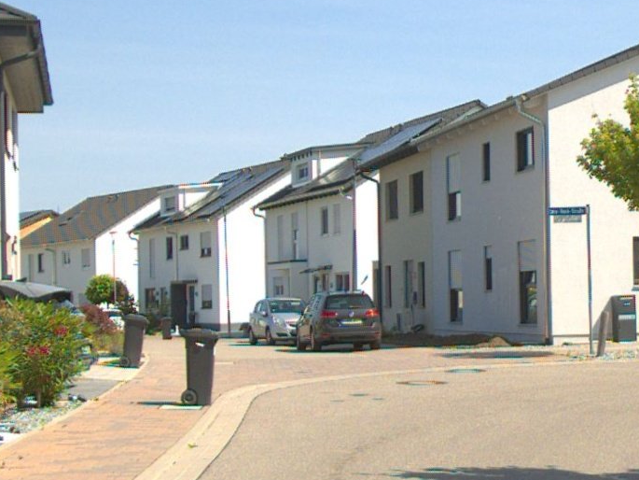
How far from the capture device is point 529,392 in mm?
22283

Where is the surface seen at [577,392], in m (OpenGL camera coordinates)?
(3.81, -2.15, -21.96)

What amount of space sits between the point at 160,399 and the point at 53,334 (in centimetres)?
236

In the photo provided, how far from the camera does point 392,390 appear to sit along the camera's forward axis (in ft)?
75.0

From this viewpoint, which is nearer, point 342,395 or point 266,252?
point 342,395

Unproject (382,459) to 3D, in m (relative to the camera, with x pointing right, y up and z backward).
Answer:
(0.59, -1.94, -13.93)

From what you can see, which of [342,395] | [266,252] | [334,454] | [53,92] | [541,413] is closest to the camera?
[334,454]

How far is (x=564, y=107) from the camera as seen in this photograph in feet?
123

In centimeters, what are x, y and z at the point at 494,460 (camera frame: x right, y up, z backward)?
(161, -194, -1378)

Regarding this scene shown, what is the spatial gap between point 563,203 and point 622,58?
12.5 ft

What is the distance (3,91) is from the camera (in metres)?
29.2

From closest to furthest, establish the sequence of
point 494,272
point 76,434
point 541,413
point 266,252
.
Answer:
point 76,434
point 541,413
point 494,272
point 266,252

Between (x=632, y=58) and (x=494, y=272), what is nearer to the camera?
(x=632, y=58)

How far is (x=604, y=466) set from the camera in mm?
13261

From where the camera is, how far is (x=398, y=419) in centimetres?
1791

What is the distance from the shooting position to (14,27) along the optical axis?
27.9m

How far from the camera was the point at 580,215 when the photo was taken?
3040cm

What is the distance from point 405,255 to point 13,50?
25.0 meters

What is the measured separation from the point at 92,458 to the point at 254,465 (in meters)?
1.50

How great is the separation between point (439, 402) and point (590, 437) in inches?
186

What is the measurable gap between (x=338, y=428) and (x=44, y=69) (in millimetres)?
17818

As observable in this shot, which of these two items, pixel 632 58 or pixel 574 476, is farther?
pixel 632 58

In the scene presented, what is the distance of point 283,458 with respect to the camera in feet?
45.9
